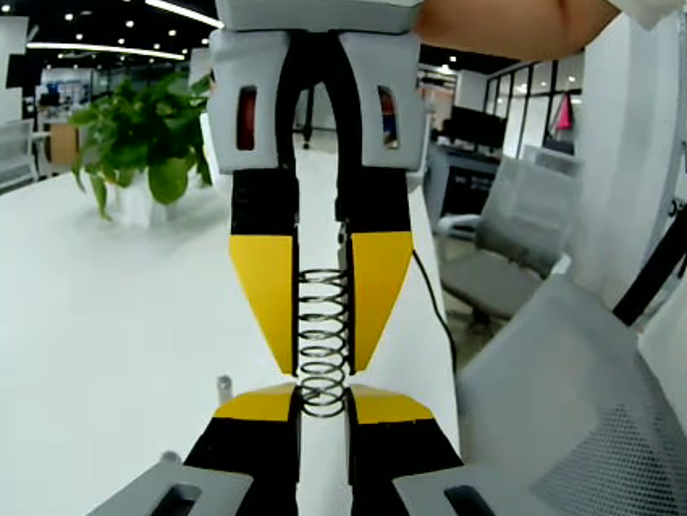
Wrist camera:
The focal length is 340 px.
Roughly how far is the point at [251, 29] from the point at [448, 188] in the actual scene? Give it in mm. They're about 2775 mm apart.
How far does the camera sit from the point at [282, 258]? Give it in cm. 10.3 cm, roughly.
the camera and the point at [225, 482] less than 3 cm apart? no
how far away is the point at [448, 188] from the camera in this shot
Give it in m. Maybe 2.683 m.
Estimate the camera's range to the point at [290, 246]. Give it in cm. About 10.4 cm.
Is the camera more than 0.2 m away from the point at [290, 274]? no
